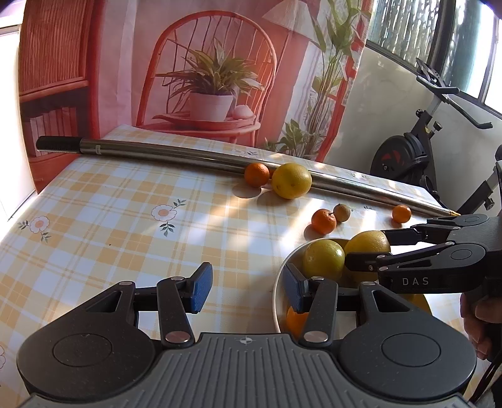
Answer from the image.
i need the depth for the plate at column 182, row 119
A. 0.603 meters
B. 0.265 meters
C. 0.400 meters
A
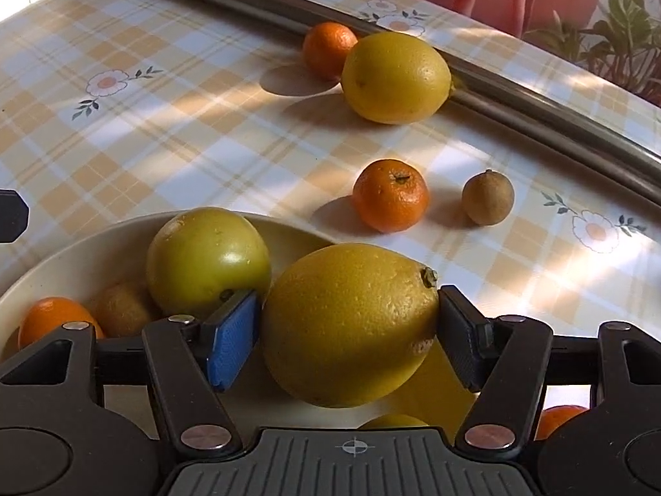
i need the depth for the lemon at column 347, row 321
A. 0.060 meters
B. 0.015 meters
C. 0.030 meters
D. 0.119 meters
D
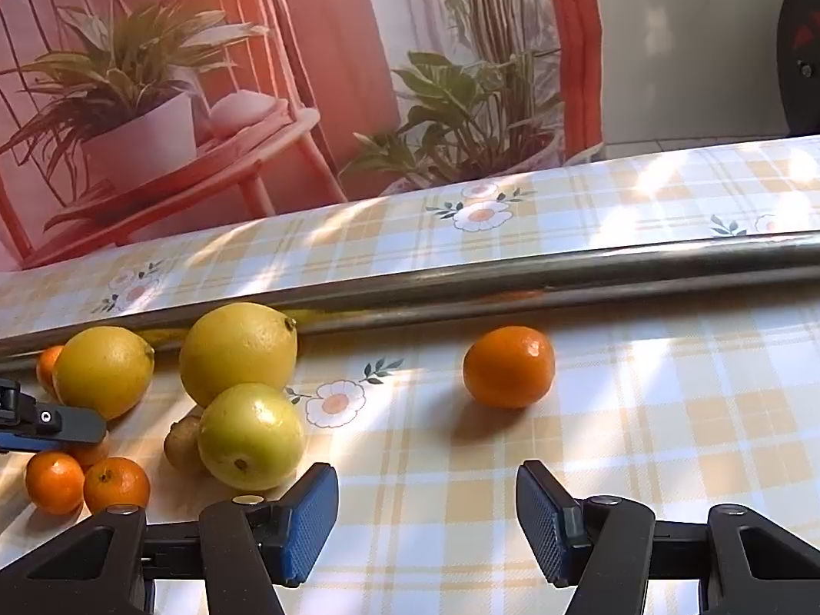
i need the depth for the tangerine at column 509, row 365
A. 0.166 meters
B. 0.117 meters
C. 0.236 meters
C
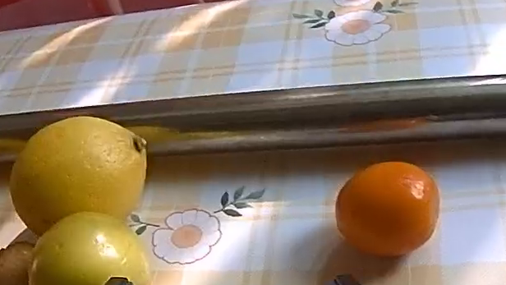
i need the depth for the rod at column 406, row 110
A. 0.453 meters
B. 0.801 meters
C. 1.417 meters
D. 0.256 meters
D
